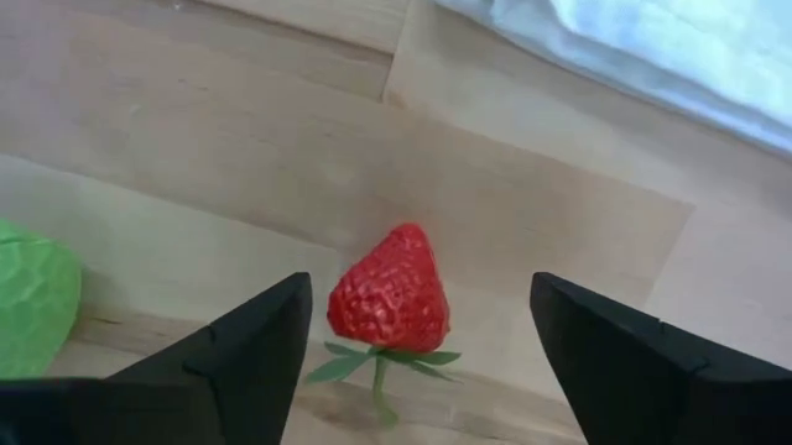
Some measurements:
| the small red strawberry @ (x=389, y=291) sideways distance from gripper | left 1.2 centimetres |
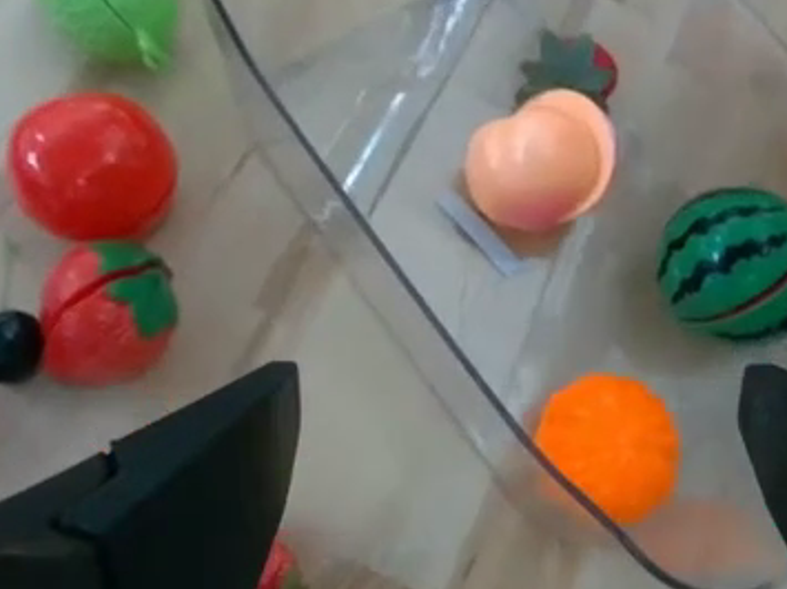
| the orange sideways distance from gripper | right 4.0 centimetres |
